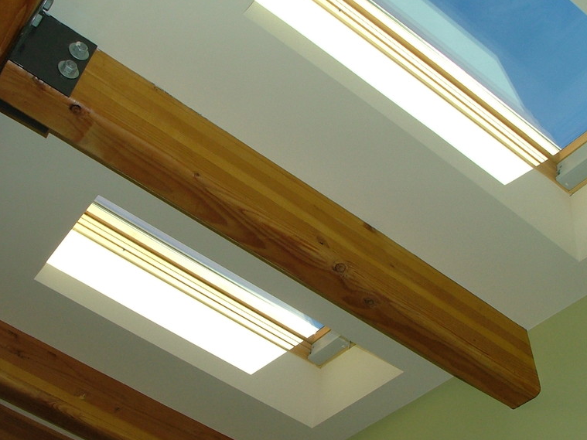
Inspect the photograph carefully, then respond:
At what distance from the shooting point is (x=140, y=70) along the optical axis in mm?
2043

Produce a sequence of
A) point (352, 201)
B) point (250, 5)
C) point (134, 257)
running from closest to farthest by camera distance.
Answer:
point (250, 5) → point (352, 201) → point (134, 257)

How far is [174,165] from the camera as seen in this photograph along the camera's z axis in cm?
196

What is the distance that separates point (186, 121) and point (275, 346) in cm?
136

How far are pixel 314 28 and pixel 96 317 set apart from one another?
1.36 metres

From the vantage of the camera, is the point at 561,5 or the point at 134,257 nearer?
the point at 561,5

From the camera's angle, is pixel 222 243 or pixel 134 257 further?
pixel 134 257

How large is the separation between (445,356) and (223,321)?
3.63ft

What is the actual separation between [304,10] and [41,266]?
128 centimetres

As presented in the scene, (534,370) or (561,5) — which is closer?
(561,5)

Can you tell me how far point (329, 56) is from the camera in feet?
6.66

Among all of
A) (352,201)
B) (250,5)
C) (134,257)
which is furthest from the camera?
(134,257)

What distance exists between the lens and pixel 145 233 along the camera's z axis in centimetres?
284

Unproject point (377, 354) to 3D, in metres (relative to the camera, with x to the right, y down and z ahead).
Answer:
(0.30, 0.49, 2.70)

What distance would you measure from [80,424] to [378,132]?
1.71 m

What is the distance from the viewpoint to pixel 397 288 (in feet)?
7.38

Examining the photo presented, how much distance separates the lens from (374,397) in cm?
289

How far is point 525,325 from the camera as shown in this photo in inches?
101

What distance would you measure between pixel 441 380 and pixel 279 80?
1.38m

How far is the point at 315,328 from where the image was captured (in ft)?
10.0

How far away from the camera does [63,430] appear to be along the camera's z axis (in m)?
3.49

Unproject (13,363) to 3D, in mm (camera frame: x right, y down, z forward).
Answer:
(-1077, 550, 2886)

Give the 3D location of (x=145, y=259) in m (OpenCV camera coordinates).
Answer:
(-0.58, 0.15, 2.94)
